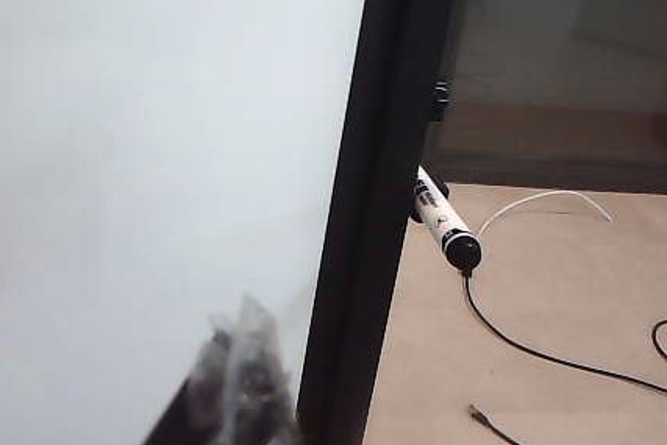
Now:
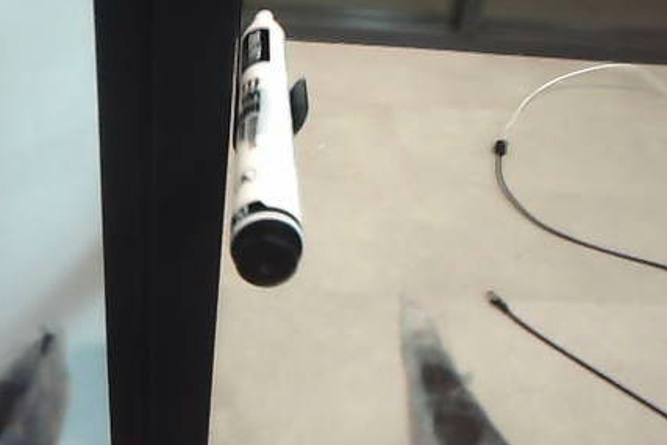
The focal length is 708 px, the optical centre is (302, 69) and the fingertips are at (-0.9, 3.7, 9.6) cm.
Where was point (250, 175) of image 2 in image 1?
[444, 219]
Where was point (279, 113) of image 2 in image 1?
[438, 192]
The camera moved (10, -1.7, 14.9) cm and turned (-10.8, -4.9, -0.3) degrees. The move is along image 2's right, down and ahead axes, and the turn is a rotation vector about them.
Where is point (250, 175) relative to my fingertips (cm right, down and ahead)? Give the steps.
Match in image 1: (444, 219)
Lens distortion: small
With the camera's turn undone = (444, 219) rotated by (10.8, 4.9, 0.3) degrees = (504, 86)
Shift in x = 504 − 250 = 254 px
Pixels from centre = 504 − 302 = 202 px
Depth = (focal length × move right − pixels from centre × move ahead) / shift = (708 × 10 − 202 × 14.9) / 254 = (7080 − 3009.8) / 254 = 4070.2 / 254 = 16.0 cm
Right of the camera = (x − centre x) × depth / focal length = (250 − 302) × 16.0 / 708 = -1.2 cm
Down from the camera = (y − centre y) × depth / focal length = (175 − 69) × 16.0 / 708 = 2.4 cm
Offset = (right, down, depth) − fingertips = (-1.2, 2.4, 16.0) − (-0.9, 3.7, 9.6) = (-0.3, -1.3, 6.4) cm
Would the fingertips close on that exact spot? no
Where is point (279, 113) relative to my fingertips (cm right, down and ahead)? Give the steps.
Match in image 1: (438, 192)
Lens distortion: small
With the camera's turn undone = (438, 192) rotated by (10.8, 4.9, 0.3) degrees = (499, 59)
Shift in x = 499 − 279 = 220 px
Pixels from centre = 499 − 302 = 197 px
Depth = (focal length × move right − pixels from centre × move ahead) / shift = (708 × 10 − 197 × 14.9) / 220 = (7080 − 2935.3) / 220 = 4144.7 / 220 = 18.8 cm
Right of the camera = (x − centre x) × depth / focal length = (279 − 302) × 18.8 / 708 = -0.6 cm
Down from the camera = (y − centre y) × depth / focal length = (113 − 69) × 18.8 / 708 = 1.2 cm
Offset = (right, down, depth) − fingertips = (-0.6, 1.2, 18.8) − (-0.9, 3.7, 9.6) = (0.3, -2.5, 9.2) cm
Would the fingertips close on that exact spot? no
